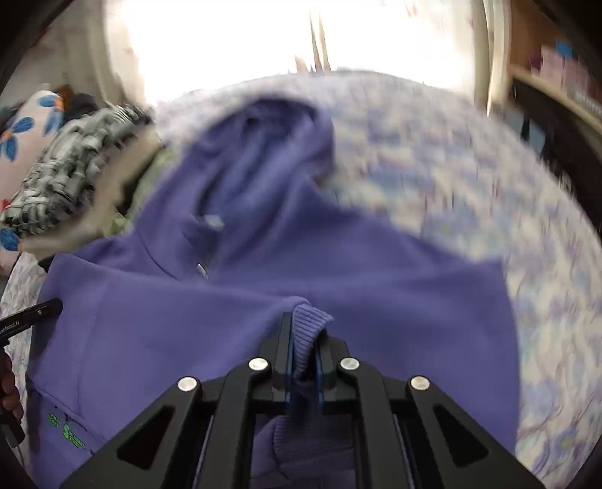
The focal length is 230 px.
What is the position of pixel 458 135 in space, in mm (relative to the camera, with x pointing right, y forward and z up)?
(306, 324, 242)

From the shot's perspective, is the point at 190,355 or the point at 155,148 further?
the point at 155,148

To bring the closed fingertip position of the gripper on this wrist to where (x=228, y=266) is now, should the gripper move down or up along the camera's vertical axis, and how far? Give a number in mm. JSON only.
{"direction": "up", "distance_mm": 31}

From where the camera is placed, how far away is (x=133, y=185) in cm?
29.2

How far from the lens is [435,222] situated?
21.2cm

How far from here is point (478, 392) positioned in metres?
0.10

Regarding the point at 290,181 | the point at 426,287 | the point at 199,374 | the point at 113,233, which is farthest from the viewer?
the point at 113,233

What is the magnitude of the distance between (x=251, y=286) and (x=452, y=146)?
15.51 inches

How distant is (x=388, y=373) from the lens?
4.80 inches

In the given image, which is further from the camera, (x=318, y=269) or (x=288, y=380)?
(x=318, y=269)

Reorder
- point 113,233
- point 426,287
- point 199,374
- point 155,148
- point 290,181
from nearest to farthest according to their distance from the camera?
point 199,374
point 426,287
point 290,181
point 113,233
point 155,148

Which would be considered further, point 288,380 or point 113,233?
point 113,233

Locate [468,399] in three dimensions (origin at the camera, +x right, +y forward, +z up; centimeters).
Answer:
(10.9, 10.0, -9.2)

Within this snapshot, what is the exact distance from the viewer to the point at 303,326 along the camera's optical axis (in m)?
0.10

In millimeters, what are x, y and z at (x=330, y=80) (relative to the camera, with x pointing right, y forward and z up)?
(92, 581, 584)

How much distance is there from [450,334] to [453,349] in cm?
1.1

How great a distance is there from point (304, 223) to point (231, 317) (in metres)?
0.10

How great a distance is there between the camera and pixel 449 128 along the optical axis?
0.34 meters

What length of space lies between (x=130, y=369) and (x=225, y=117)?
34.9cm

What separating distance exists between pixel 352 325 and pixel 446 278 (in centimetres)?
8.7

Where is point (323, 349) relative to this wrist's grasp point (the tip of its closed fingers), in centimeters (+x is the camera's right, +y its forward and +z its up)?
(0.8, -4.1, 0.0)

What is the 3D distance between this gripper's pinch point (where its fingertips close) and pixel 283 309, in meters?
0.01

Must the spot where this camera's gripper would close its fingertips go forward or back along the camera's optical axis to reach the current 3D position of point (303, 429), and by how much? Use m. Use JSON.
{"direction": "back", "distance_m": 0.031}

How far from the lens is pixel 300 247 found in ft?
0.63

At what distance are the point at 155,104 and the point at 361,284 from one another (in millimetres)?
1357

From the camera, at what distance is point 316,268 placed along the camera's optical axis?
0.592ft

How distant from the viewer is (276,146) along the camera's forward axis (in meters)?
0.29
